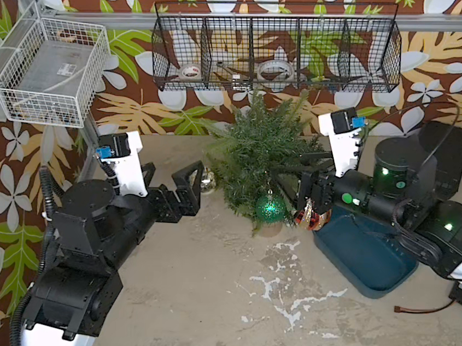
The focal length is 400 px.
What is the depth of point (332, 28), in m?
0.952
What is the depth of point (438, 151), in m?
1.157
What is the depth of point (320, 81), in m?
0.979
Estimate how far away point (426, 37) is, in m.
1.006
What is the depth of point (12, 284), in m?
0.874
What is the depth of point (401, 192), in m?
0.490
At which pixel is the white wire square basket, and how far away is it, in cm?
(51, 71), 87.5 cm
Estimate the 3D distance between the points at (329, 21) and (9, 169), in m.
0.789
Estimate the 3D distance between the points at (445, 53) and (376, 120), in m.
0.260
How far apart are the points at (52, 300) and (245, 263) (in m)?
0.570
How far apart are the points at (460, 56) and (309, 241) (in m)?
0.626
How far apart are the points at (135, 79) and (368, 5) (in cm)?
63.5
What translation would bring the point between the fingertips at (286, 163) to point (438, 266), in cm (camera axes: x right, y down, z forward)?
17.9, 13.2, -15.0
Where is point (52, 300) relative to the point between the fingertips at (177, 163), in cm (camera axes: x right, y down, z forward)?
-9.5, 16.1, -20.1
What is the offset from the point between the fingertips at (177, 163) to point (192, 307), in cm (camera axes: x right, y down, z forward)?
-2.5, 31.5, 25.8
